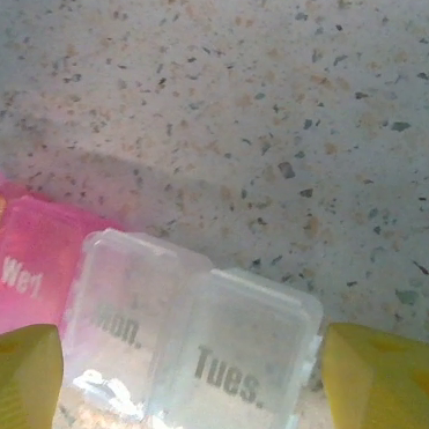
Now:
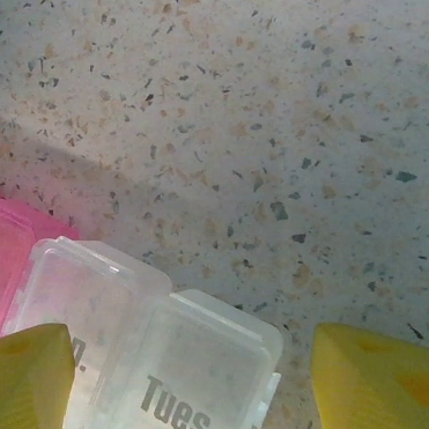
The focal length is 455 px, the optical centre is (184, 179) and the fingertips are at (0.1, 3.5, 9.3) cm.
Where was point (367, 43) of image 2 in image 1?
[354, 8]
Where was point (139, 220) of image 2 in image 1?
[161, 192]
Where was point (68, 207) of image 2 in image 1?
[98, 188]
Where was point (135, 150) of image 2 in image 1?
[153, 129]
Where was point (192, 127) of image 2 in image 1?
[202, 103]
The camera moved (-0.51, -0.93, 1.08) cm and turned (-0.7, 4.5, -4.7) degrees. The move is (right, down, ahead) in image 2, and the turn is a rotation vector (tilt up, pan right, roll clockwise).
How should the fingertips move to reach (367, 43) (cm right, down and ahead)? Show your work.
Same point in image 1: (354, 8)
Lens distortion: small
Corrected for the turn = (354, 8) rotated by (0.7, -4.5, 4.7) degrees = (328, 19)
Shift in x = 328 - 367 = -39 px
Pixels from centre = 328 - 184 = 144 px
Depth = (focal length * move right - pixels from centre * move ahead) / shift = (455 * (-0.51) - 144 * 1.08) / (-39) = (-232.05 - 155.52) / (-39) = -387.57 / (-39) = 9.9 cm
Right of the camera = (x - centre x) * depth / focal length = (367 - 184) * 9.9 / 455 = 4.0 cm
Down from the camera = (y - centre y) * depth / focal length = (43 - 179) * 9.9 / 455 = -3.0 cm
From the fingertips = (right, down, depth) - fingertips = (4.0, -3.0, 9.9) - (0.1, 3.5, 9.3) = (3.9, -6.5, 0.6) cm
Between the fingers? no
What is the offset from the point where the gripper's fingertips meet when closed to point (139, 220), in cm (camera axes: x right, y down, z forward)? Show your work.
Same point in image 1: (161, 192)
Lens distortion: small
Corrected for the turn = (161, 192) rotated by (0.7, -4.5, 4.7) degrees = (124, 183)
Shift in y = 183 - 220 = -37 px
Pixels from centre = 183 - 179 = 4 px
Depth = (focal length * move down - pixels from centre * move ahead) / shift = (455 * (-0.93) - 4 * 1.08) / (-37) = (-423.15 - 4.32) / (-37) = -427.47 / (-37) = 11.6 cm
Right of the camera = (x - centre x) * depth / focal length = (139 - 184) * 11.6 / 455 = -1.1 cm
Down from the camera = (y - centre y) * depth / focal length = (220 - 179) * 11.6 / 455 = 1.0 cm
From the fingertips = (right, down, depth) - fingertips = (-1.1, 1.0, 11.6) - (0.1, 3.5, 9.3) = (-1.2, -2.5, 2.3) cm
Between the fingers? no
